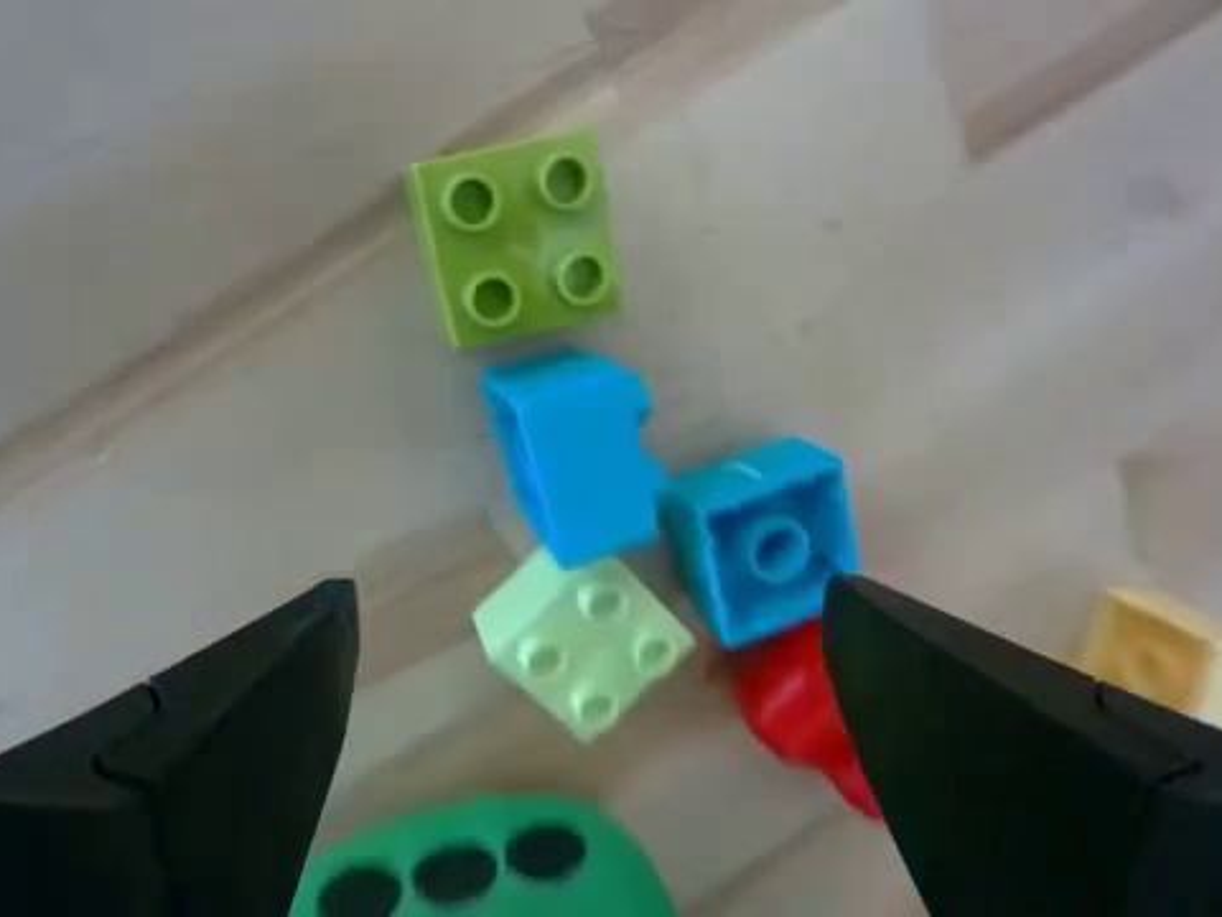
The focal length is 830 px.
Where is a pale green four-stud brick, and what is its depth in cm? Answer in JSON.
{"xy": [581, 640], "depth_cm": 16.4}
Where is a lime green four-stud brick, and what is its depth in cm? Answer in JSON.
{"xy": [512, 235], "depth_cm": 13.9}
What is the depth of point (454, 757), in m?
0.19
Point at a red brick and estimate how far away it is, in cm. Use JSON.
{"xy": [803, 706], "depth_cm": 17.5}
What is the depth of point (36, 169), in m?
0.14
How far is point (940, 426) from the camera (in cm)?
19.2
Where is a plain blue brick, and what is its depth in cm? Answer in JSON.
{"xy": [566, 452], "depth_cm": 13.9}
